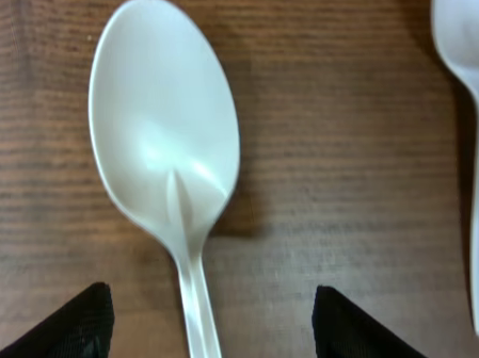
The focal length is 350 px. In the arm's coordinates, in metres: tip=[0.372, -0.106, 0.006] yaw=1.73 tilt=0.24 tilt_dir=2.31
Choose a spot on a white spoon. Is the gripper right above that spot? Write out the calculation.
White spoon: pixel (164, 131)
Going straight down, the gripper lands at: (202, 272)
Offset right in the image ≈ -0.010 m
Offset up in the image ≈ 0.045 m
Image right, in the arm's axes = (cos(yaw), sin(yaw)) = (cos(1.73), sin(1.73)) = (-0.159, 0.987)
Image up, in the arm's axes = (-sin(yaw), cos(yaw)) = (-0.987, -0.159)
Move = offset right × image right + offset up × image up = -0.010 × (-0.159, 0.987) + 0.045 × (-0.987, -0.159) = (-0.043, -0.017) m
Target = tip + move = (0.372, -0.106) + (-0.043, -0.017) = (0.329, -0.123) m
Distance to move = √((-0.043)² + (-0.017)²) = 0.046 m
Lined up (within 0.02 m)? 0.046 ≥ 0.02, so no
